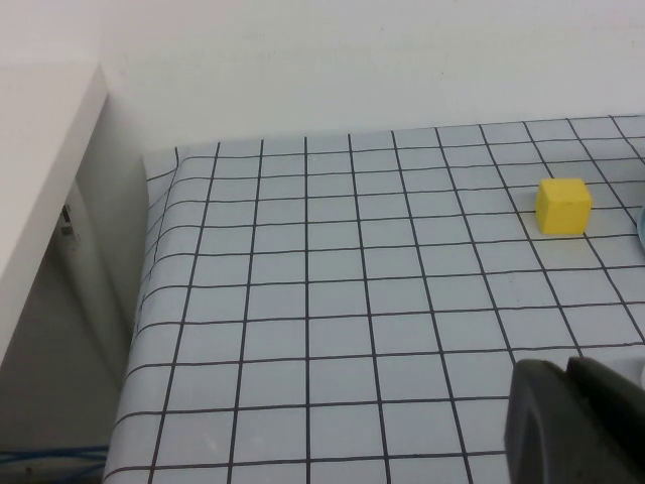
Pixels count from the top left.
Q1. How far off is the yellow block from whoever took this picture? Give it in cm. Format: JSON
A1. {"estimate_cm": 54.3}

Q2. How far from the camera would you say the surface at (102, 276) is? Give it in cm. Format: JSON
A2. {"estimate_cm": 75.4}

